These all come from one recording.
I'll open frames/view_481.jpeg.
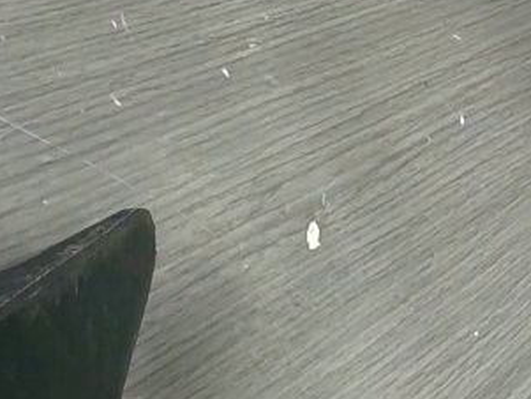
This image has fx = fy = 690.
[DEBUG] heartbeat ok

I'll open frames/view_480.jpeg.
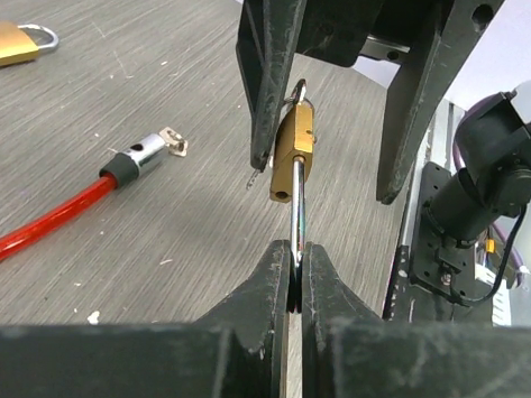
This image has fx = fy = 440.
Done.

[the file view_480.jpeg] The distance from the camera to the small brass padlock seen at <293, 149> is 15.5 cm.
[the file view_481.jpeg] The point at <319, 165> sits 22.2 cm from the camera.
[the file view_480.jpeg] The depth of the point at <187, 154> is 41.5 cm.
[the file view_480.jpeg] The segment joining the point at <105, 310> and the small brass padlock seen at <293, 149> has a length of 20.2 cm.
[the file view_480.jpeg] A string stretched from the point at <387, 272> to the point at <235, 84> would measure 27.5 cm.
